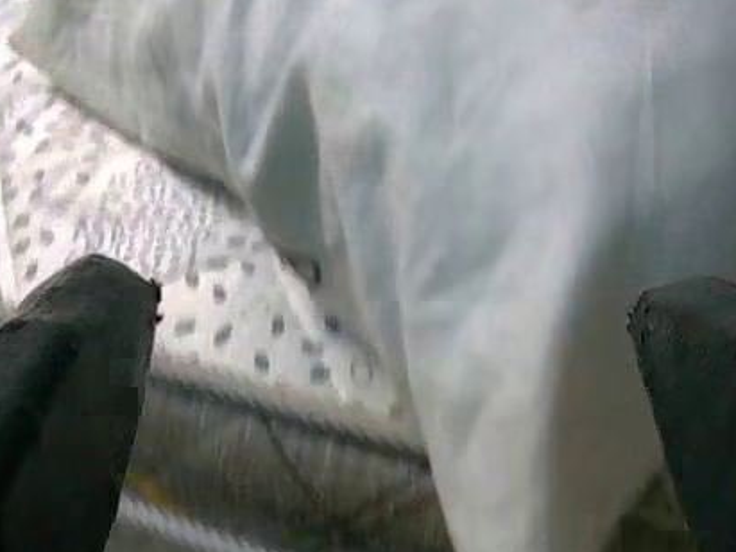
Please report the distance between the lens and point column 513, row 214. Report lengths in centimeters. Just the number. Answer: 14.1
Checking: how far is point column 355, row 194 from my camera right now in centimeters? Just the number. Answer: 17.6
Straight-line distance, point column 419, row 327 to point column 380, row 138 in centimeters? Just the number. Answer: 4.3
